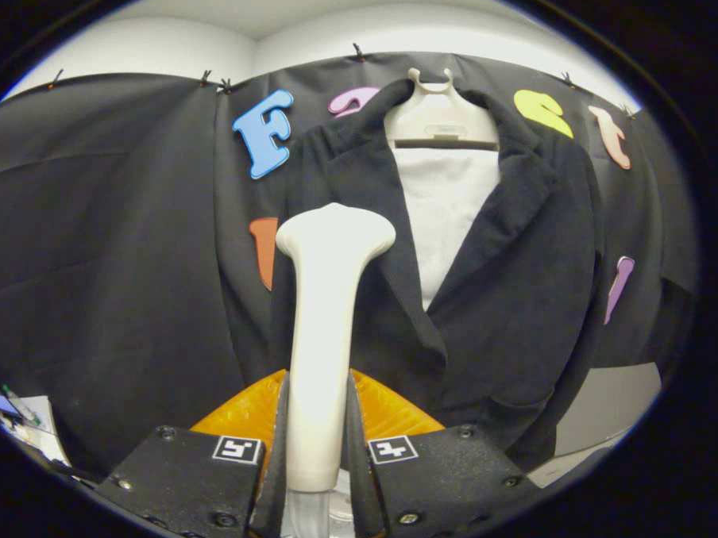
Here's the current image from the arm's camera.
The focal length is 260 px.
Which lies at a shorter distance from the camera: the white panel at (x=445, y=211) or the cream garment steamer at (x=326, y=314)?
The cream garment steamer
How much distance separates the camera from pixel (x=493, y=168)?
Around 0.210 metres
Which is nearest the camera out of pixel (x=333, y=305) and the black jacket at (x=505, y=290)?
Pixel (x=333, y=305)
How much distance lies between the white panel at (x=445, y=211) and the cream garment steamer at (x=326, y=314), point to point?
Around 0.175 metres
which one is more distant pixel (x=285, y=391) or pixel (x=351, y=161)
Pixel (x=351, y=161)
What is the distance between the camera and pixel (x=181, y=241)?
Around 0.700 metres
